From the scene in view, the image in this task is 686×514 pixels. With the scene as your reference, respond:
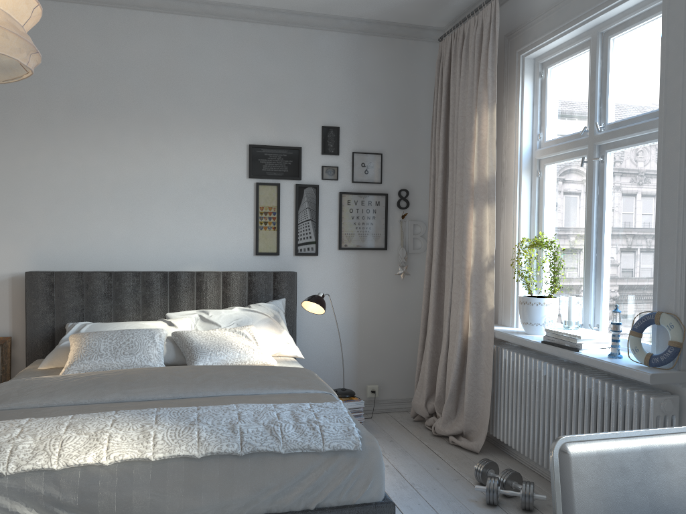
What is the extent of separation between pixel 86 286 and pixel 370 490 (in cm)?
243

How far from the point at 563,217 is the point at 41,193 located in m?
3.18

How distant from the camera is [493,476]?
2.86 meters

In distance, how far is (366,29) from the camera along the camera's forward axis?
4.22 meters

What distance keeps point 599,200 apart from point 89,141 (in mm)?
3082

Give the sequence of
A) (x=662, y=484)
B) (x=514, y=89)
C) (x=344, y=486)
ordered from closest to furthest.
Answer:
(x=662, y=484)
(x=344, y=486)
(x=514, y=89)

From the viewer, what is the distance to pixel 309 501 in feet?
6.68

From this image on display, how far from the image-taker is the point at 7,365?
371cm

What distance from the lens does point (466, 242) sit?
11.7ft

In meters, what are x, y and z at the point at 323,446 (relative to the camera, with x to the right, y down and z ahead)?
(-0.07, 0.62, 2.05)

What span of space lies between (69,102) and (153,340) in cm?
170

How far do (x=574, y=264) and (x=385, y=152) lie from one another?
5.54 feet

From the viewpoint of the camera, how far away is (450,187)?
3879mm

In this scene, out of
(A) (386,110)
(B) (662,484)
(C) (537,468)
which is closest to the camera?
(B) (662,484)

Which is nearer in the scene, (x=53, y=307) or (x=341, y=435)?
(x=341, y=435)

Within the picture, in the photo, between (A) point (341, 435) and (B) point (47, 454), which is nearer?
(B) point (47, 454)

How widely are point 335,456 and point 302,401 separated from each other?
560 mm

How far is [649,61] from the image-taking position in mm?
2704

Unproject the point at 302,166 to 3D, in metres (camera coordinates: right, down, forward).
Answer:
(-0.29, -0.72, 4.19)

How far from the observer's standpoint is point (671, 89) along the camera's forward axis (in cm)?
240

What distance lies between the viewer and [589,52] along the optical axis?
3.06m

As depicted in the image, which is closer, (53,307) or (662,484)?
(662,484)

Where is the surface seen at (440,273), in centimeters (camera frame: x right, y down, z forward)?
(65, 4, 397)
